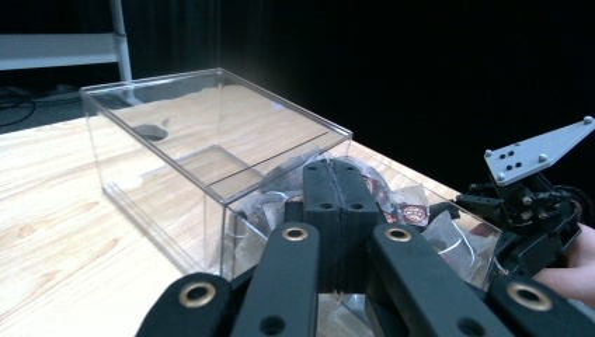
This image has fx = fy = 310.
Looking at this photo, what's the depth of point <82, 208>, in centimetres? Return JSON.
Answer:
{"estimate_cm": 29.3}
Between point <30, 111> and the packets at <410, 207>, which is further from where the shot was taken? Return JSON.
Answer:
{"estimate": "point <30, 111>"}
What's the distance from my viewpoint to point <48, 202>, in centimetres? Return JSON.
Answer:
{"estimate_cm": 29.0}
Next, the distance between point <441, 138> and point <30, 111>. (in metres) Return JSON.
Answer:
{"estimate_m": 1.839}
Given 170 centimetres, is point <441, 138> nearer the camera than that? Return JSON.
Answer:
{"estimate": true}
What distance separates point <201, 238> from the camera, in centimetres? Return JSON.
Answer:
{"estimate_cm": 21.3}
